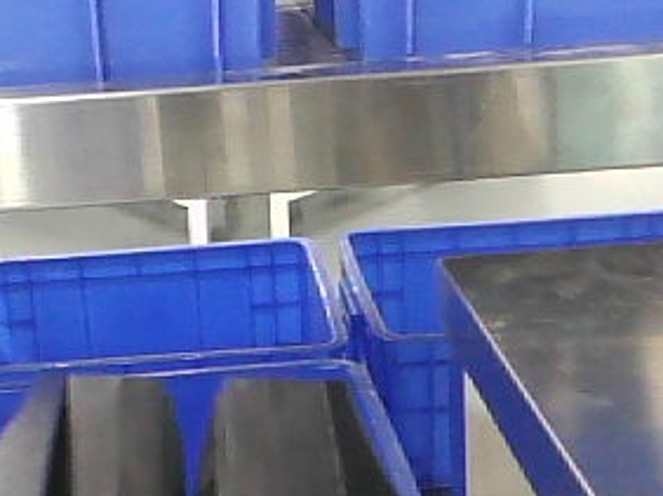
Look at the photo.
**What is the distance between the camera and the surface at (184, 269)?**
1.383 m

**What is the distance between the camera and the surface at (398, 337)?**
1.141 m

**What is the distance between the camera and the surface at (257, 306)?**
1.416 m

**What is the distance between the camera and the surface at (429, 443)?**
1.177 m

